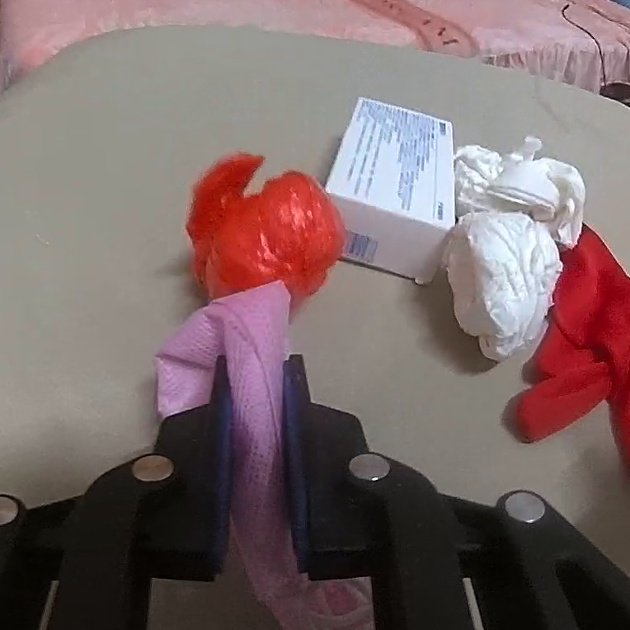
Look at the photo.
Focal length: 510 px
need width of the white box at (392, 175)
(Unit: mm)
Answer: A gripper closing on the white box at (392, 175) needs an opening of about 54mm.
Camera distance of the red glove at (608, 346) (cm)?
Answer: The red glove at (608, 346) lies at roughly 16.4cm from the camera.
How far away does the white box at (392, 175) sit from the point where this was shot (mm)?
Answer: In this image, the depth of the white box at (392, 175) is roughly 214mm.
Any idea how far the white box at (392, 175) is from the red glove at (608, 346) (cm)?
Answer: Going straight from the white box at (392, 175) to the red glove at (608, 346) covers 11.9cm.
